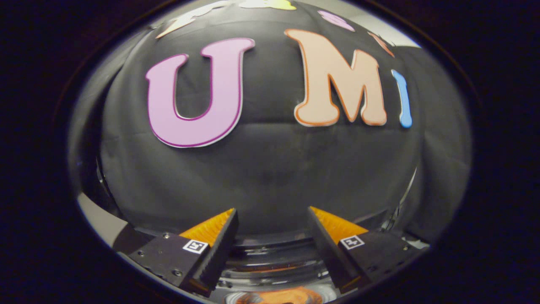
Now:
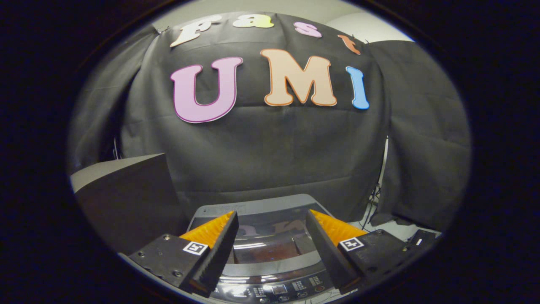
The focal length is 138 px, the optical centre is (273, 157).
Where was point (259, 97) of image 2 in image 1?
[283, 108]
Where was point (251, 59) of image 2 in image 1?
[269, 42]
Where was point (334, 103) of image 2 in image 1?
[384, 120]
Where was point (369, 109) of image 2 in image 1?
[411, 127]
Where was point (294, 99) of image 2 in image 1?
[340, 114]
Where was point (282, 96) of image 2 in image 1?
[324, 108]
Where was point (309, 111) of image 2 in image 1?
[355, 134]
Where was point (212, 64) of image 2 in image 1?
[203, 50]
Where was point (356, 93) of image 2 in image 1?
[402, 105]
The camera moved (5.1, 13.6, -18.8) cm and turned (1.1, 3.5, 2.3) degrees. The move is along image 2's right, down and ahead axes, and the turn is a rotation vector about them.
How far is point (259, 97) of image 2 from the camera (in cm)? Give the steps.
Same point in image 1: (283, 108)
Lens distortion: too large to triangulate
Depth by eye ~ 45.8 cm
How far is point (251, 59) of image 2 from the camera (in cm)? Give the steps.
Same point in image 1: (269, 42)
Lens distortion: too large to triangulate
Depth by eye ~ 40.1 cm
